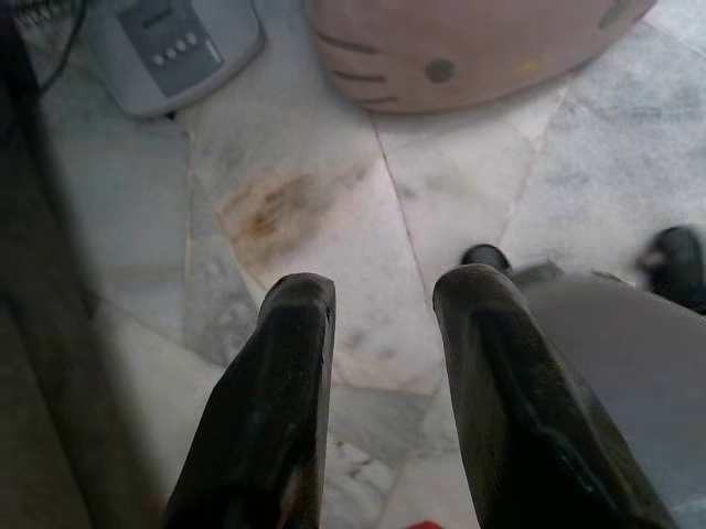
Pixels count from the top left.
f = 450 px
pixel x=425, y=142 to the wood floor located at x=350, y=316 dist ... not found
